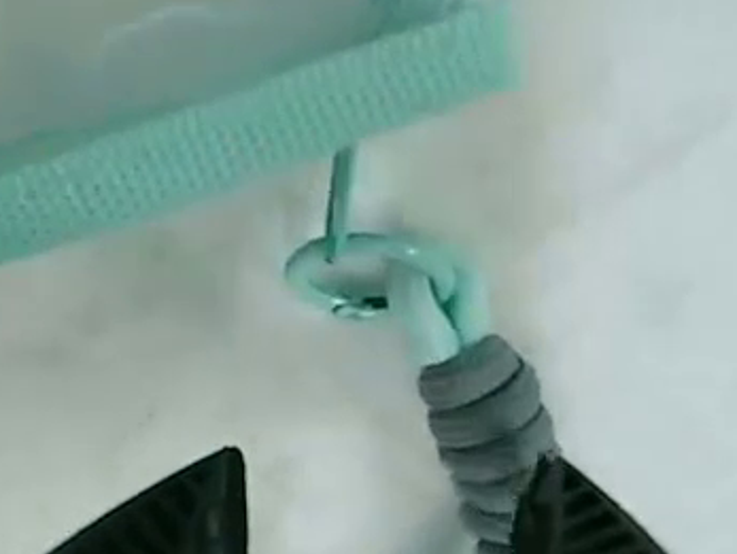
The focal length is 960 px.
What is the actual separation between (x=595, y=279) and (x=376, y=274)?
35mm

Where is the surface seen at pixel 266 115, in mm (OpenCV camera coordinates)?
(-13, -20, 120)

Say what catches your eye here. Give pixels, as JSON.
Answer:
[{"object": "pull cord", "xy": [487, 425]}]

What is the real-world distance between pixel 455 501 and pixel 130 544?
71 millimetres

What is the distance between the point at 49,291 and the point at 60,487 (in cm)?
3.4

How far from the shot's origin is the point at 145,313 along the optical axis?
0.477 ft

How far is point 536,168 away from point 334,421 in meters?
0.051

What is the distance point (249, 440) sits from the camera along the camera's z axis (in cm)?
15.5

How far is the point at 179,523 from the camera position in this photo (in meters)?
0.116

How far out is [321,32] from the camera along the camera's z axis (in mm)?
136

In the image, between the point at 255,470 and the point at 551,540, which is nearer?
the point at 551,540

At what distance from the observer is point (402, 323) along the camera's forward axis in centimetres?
14.9

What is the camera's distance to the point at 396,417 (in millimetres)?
158

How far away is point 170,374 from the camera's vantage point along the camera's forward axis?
5.87 inches

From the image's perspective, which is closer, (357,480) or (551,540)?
(551,540)

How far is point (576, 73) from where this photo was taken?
0.143m

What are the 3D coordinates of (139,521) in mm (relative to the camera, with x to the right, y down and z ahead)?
(-28, 30, 114)
